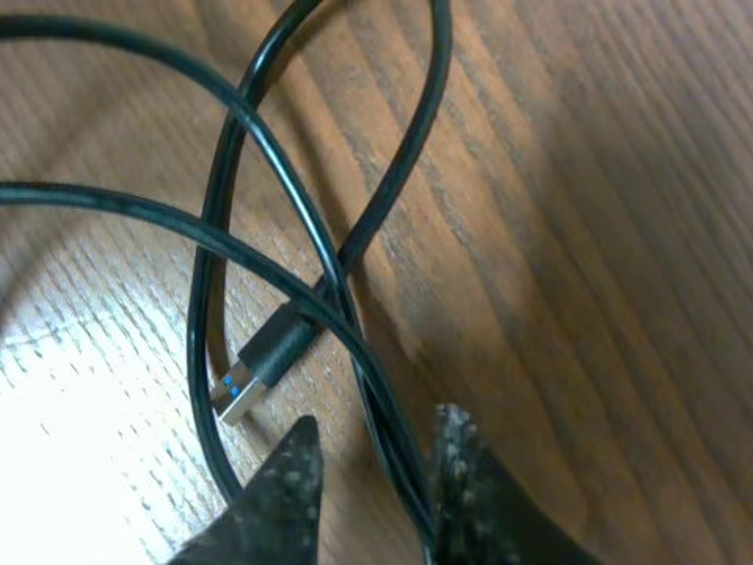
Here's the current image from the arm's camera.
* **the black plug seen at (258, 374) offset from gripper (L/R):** Left 2.5 cm.
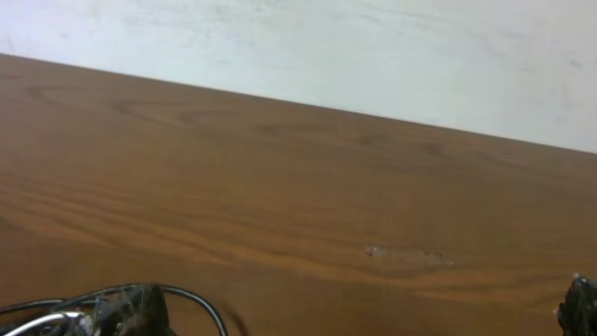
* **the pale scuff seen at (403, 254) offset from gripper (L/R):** Right 4.1 cm.
